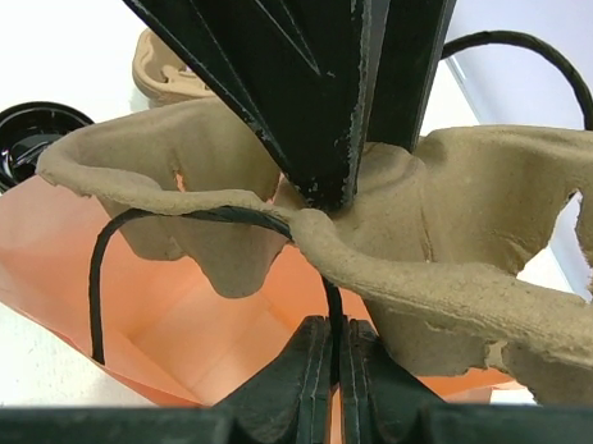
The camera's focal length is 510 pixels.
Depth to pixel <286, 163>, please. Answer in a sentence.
The camera is 4.8 inches from pixel <286, 163>.
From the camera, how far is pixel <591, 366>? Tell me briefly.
2.7 inches from the camera.
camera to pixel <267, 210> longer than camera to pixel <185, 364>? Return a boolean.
false
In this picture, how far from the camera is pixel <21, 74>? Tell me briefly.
Roughly 22.3 inches from the viewpoint.
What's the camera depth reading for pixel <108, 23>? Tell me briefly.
Maybe 25.1 inches.
